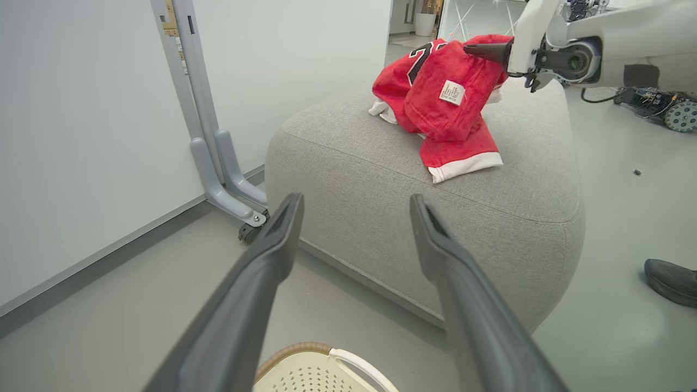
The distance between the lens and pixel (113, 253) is 64 centimetres.
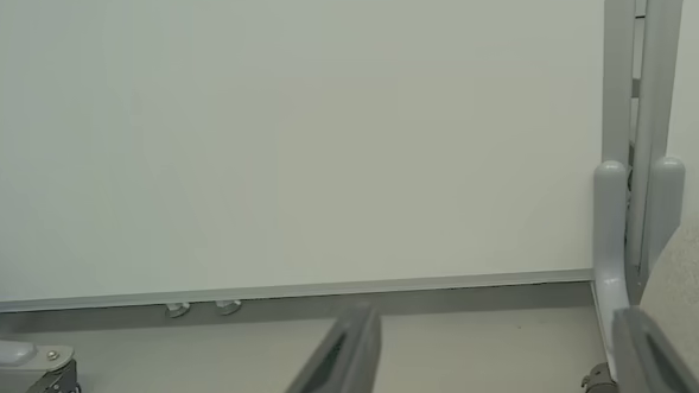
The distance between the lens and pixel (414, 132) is 72 centimetres.
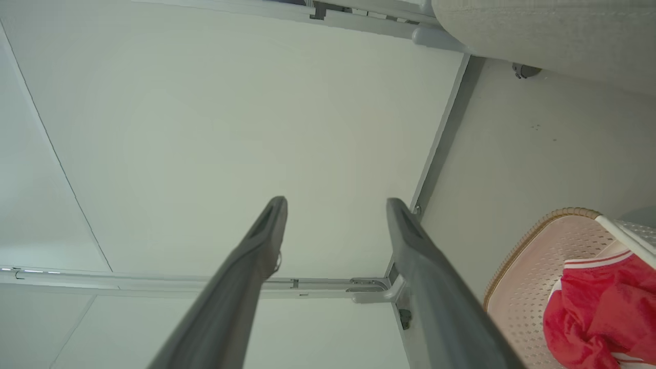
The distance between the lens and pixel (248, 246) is 8 centimetres.
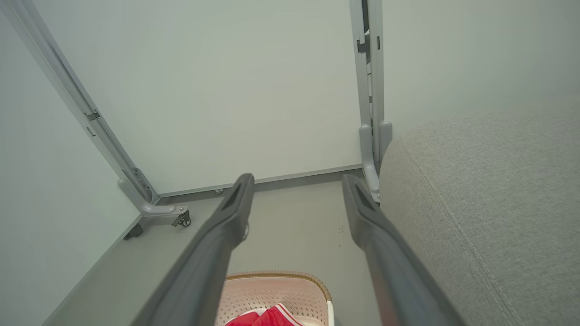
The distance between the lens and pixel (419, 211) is 33 centimetres.
